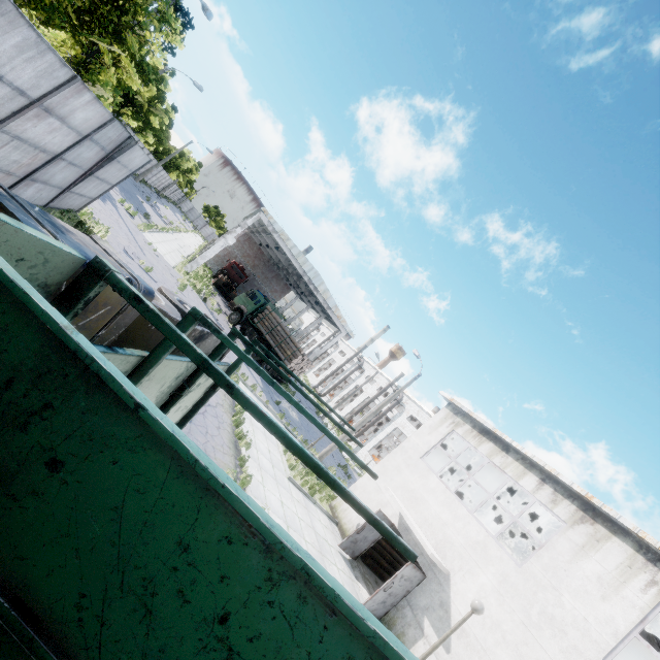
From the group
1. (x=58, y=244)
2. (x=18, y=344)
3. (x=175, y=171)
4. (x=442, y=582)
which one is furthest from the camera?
(x=175, y=171)

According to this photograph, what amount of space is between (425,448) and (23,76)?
17145mm

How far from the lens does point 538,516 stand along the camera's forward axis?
19.9 m

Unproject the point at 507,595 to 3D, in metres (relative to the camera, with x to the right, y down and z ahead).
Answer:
(5.39, 8.04, 9.99)

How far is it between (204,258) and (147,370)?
25.3m

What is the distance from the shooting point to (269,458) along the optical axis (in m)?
13.5

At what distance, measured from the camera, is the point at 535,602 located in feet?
31.3

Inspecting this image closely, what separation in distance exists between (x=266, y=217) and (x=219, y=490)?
2820 cm

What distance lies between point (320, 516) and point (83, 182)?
50.9ft

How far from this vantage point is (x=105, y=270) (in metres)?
2.00

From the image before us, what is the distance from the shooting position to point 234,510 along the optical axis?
1001 millimetres

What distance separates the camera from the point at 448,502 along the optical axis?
43.0 feet

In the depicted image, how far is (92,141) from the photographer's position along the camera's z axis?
31.9ft

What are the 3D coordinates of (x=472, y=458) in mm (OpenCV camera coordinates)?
(7845, 7052, 18125)

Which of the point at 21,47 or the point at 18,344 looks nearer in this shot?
the point at 18,344

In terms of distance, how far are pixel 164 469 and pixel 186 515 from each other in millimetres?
151

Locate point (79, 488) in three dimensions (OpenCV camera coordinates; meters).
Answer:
(-0.77, 0.48, 1.01)

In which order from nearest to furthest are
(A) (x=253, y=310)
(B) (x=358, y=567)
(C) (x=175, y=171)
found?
(B) (x=358, y=567) → (A) (x=253, y=310) → (C) (x=175, y=171)

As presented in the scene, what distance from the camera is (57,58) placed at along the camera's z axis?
5688 mm

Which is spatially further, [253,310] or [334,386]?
[334,386]

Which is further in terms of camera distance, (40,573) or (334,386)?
(334,386)

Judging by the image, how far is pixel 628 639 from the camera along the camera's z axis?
8156 mm

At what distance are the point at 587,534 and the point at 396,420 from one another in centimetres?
3527
